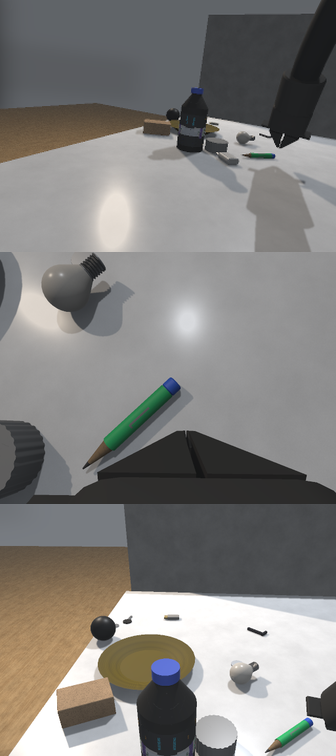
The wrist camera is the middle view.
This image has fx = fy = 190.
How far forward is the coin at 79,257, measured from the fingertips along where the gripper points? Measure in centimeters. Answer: Still 12.8 centimeters.
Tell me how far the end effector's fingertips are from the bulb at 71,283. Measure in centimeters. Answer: 15.1 centimeters in a straight line.
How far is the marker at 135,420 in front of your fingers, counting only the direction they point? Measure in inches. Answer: Approx. 1.3 inches.
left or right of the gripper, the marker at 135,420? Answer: Hmm, left.
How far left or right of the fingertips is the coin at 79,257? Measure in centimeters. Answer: Probably 10.4 centimeters to the left.
